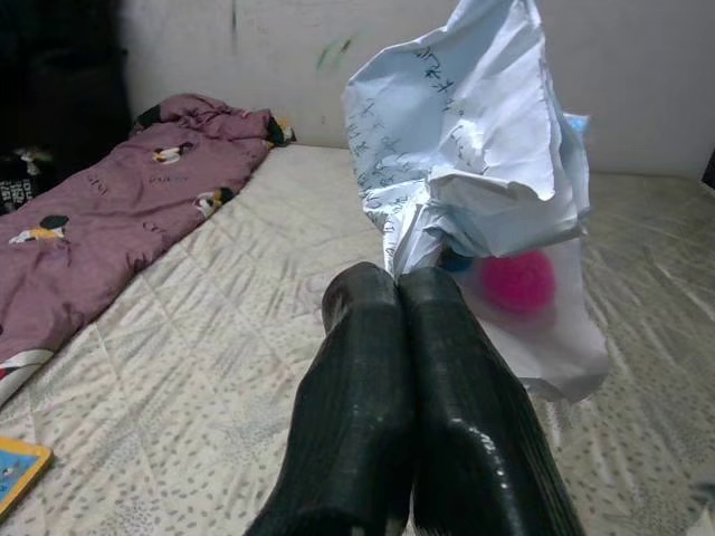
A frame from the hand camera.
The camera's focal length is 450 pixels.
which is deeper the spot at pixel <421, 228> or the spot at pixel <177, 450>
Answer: The spot at pixel <177, 450> is deeper.
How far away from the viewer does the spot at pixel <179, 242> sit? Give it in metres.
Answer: I'd estimate 0.903 meters.
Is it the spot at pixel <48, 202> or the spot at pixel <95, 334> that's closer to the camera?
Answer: The spot at pixel <95, 334>, it seems.
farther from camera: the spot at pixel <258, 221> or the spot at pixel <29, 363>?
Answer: The spot at pixel <258, 221>, I'd say.
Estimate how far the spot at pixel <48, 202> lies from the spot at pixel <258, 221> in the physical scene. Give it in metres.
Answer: About 0.468 meters.
